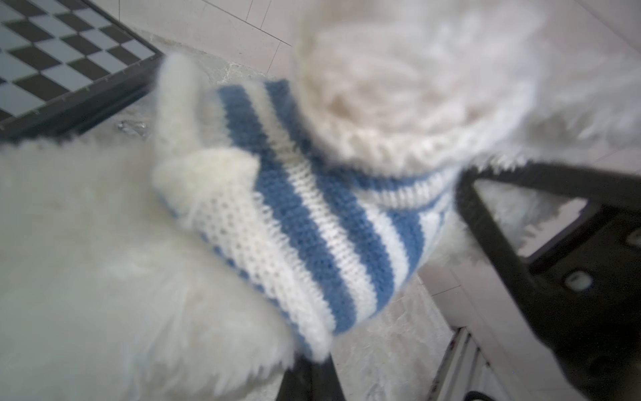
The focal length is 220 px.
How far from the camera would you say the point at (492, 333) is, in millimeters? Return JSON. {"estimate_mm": 489}
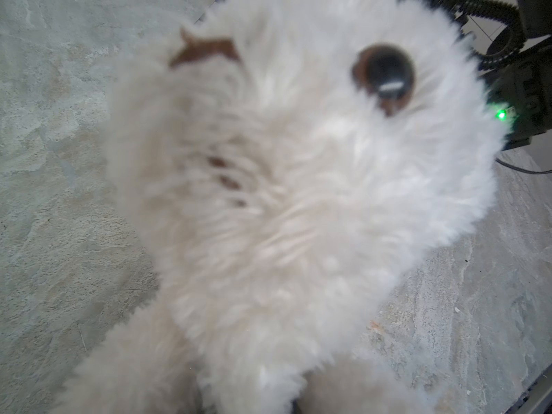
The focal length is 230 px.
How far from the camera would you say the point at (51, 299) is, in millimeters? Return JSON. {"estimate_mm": 175}
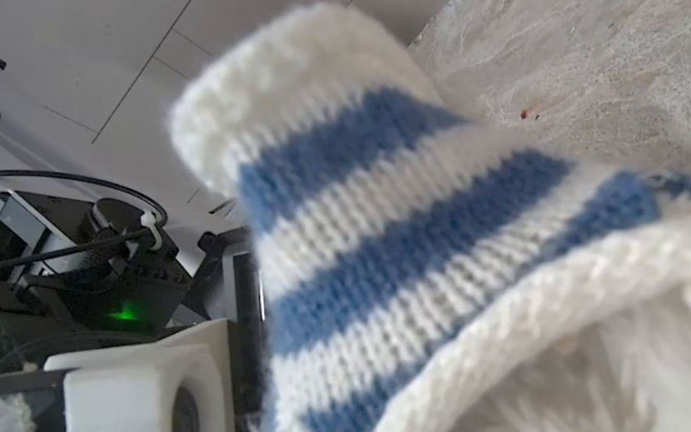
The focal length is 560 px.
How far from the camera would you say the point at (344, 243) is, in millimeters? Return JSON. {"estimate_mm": 77}
